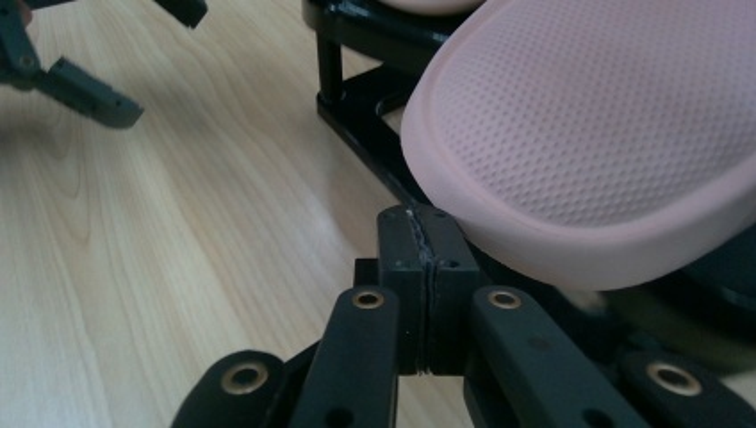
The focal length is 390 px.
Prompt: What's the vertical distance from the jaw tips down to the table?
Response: 4.1 inches.

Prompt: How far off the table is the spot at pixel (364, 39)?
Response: 3.9 inches.

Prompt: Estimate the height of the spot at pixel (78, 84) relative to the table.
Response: 3.1 inches.

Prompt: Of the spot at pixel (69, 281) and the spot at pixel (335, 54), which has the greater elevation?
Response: The spot at pixel (335, 54).

